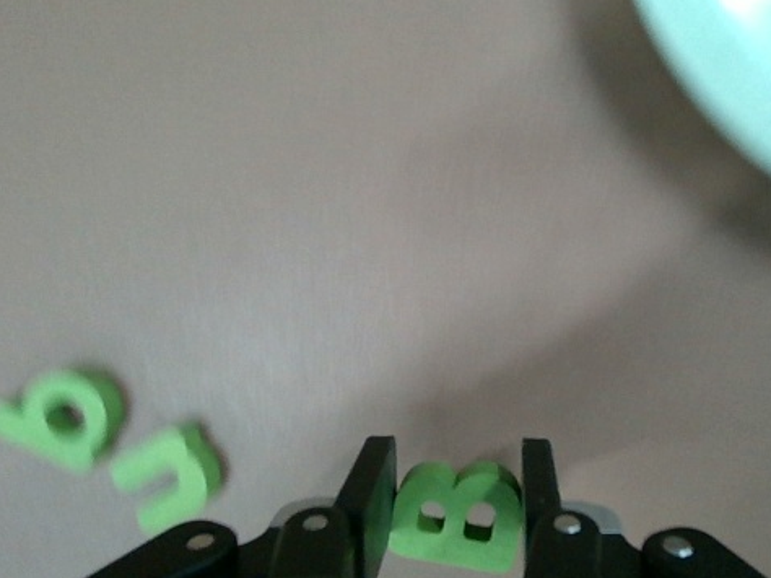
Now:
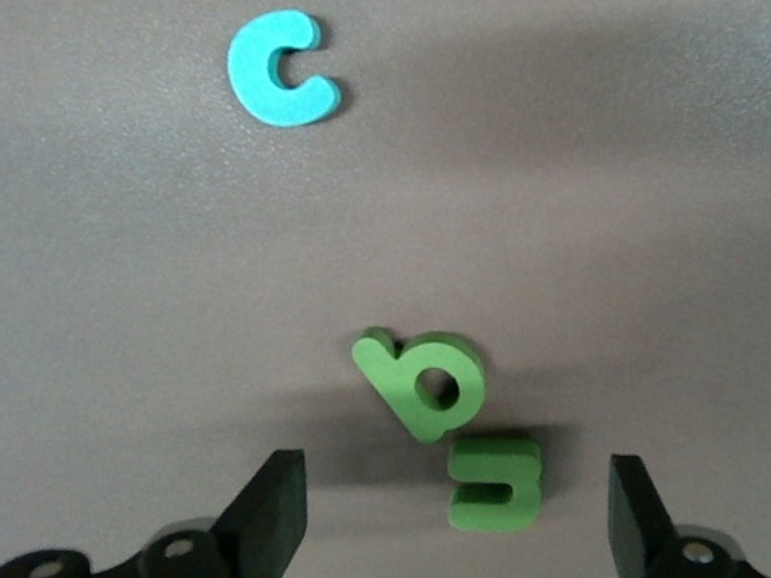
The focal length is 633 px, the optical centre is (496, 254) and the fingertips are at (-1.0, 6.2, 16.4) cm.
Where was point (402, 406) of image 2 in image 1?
[47, 452]
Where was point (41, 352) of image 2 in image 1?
out of view
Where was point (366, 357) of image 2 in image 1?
[0, 426]
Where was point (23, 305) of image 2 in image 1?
out of view
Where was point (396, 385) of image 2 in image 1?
[33, 436]
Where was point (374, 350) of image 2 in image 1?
[4, 419]
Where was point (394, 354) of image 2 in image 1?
[20, 412]
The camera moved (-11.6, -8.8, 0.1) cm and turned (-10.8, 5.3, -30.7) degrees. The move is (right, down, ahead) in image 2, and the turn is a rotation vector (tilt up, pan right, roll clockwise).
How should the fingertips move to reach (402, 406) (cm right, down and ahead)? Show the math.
Same point in image 1: (47, 452)
Lens distortion: small
Corrected for the turn = (47, 452) rotated by (10.8, -5.3, 30.7) degrees = (-53, 55)
Parallax in x = -53 - 402 = -455 px
Pixels from centre = -53 - 496 = -549 px
Depth = (focal length * move right - pixels from centre * move ahead) / parallax = (633 * (-11.6) - (-549) * 0.1) / (-455) = (-7342.8 - (-54.9)) / (-455) = -7287.9 / (-455) = 16.0 cm
Right of the camera = (x - centre x) * depth / focal length = (402 - 496) * 16.0 / 633 = -2.4 cm
Down from the camera = (y - centre y) * depth / focal length = (406 - 254) * 16.0 / 633 = 3.8 cm
Offset = (right, down, depth) - fingertips = (-2.4, 3.8, 16.0) - (-1.0, 6.2, 16.4) = (-1.4, -2.4, -0.4) cm
If I closed now, would that point be between the fingertips? no
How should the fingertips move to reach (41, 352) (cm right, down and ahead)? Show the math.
Same point in image 1: out of view, so can't triangulate
Depth by eye: about 15.9 cm
Right of the camera: about -11.6 cm
Down from the camera: about 2.5 cm
Offset = (right, down, depth) - fingertips = (-11.6, 2.5, 15.9) - (-1.0, 6.2, 16.4) = (-10.6, -3.7, -0.5) cm
If I closed now, would that point be between the fingertips? no
